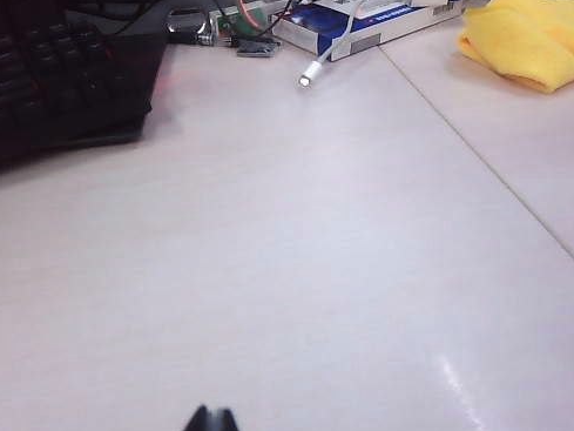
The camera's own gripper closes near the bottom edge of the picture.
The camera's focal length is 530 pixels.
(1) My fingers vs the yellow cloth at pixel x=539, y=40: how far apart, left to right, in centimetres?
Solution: Approximately 22.4 cm to the right.
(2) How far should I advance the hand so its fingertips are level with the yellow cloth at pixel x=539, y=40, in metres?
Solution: 0.375 m in the pointing direction.
